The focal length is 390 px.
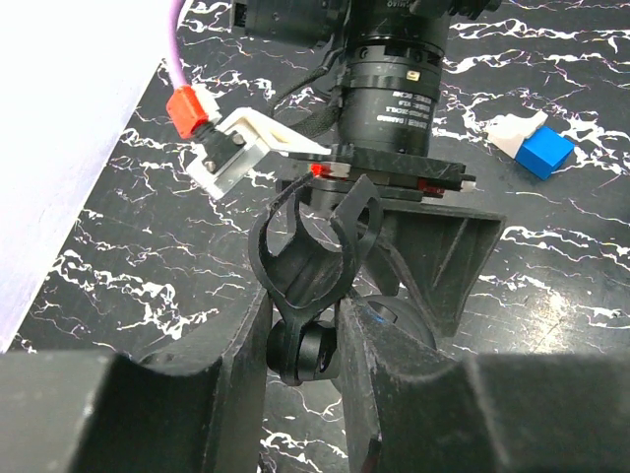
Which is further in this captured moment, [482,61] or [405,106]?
[482,61]

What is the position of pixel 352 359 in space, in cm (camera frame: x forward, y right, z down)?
(7.3, 0.9, 2.3)

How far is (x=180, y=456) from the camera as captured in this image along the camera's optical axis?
0.034 metres

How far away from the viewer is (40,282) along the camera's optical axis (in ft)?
1.818

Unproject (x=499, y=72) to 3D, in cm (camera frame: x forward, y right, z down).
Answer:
(46.8, 23.5, -20.5)

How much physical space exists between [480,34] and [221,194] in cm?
46.4

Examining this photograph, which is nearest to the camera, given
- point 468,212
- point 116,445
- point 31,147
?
point 116,445

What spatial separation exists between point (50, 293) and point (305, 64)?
1.605ft

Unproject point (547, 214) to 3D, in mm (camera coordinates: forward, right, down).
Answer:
(403, 253, -27)

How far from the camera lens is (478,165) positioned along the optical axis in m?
0.440

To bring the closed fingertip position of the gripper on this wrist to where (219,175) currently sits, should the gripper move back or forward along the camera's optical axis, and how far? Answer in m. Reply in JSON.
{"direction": "forward", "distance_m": 0.042}

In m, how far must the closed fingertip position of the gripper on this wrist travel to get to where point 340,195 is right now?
0.050

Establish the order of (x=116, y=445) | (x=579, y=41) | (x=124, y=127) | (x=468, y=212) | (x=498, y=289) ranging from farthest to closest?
(x=124, y=127) > (x=579, y=41) > (x=498, y=289) > (x=468, y=212) > (x=116, y=445)

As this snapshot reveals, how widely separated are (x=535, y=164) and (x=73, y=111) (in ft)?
1.944

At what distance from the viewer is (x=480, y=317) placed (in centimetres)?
38.9

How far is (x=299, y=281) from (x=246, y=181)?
399mm

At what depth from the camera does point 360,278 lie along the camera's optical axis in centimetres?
43.2

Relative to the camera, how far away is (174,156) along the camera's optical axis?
56.2cm

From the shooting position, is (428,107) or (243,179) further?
(243,179)

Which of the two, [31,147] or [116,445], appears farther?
[31,147]

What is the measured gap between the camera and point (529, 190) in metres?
0.416

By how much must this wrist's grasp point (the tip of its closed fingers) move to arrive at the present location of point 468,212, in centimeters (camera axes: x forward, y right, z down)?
(4.3, 8.2, -3.2)

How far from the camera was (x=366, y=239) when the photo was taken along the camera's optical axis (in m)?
0.146

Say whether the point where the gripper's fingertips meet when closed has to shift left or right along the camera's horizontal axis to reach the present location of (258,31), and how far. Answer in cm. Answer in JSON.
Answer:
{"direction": "left", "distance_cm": 2.4}

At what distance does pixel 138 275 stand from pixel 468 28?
54.4 cm

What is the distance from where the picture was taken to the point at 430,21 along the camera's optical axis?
19.7 cm

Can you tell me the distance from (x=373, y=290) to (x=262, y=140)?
0.882 ft
